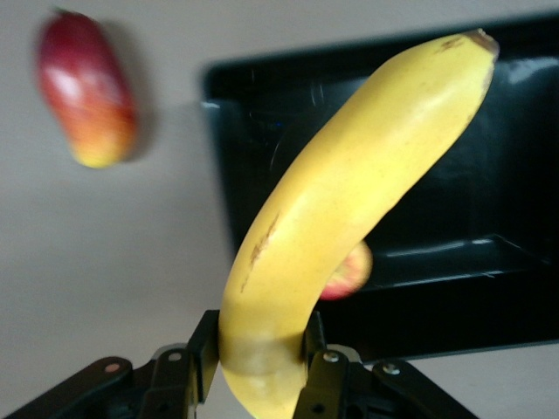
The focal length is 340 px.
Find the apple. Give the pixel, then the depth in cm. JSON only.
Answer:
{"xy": [352, 276], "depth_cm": 28.8}

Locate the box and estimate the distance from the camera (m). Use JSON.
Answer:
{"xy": [488, 175], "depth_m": 0.329}

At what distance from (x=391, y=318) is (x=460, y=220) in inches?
4.79

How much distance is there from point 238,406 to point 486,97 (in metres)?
0.43

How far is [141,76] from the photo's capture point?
12.04 inches

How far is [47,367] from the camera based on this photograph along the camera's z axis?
0.40 metres

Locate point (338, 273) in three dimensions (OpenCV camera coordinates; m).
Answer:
(0.048, 0.051, 0.287)

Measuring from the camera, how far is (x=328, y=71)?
288mm

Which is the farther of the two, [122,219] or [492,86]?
[122,219]

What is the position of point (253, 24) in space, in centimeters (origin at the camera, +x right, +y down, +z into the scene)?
(-2.5, -16.6, 29.5)

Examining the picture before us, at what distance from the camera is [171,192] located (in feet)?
1.11

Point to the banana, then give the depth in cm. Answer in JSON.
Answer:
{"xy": [350, 192], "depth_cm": 11.0}

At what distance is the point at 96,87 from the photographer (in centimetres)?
26.2

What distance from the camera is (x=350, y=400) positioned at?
105 millimetres

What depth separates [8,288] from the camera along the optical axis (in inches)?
14.54

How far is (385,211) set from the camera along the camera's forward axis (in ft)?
0.39

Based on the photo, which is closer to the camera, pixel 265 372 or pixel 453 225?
pixel 265 372

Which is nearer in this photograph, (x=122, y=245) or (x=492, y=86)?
(x=492, y=86)

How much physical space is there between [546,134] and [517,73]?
6.6 centimetres

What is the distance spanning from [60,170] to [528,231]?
1.564 ft
